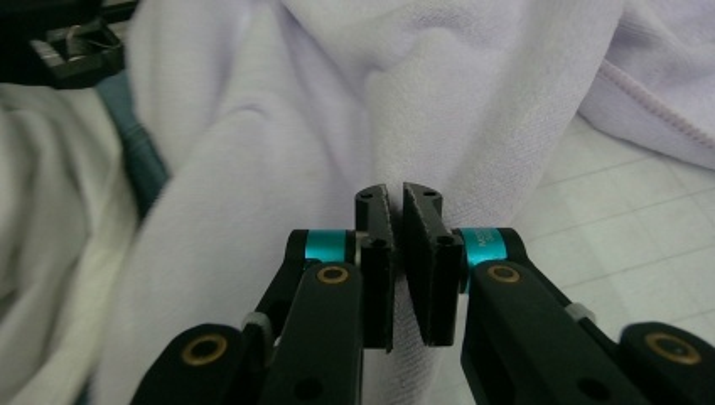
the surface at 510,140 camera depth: 126 mm
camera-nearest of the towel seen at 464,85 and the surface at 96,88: The towel seen at 464,85
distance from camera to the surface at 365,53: 170 mm
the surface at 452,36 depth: 161 mm
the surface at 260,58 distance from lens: 187 mm
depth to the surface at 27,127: 243 mm
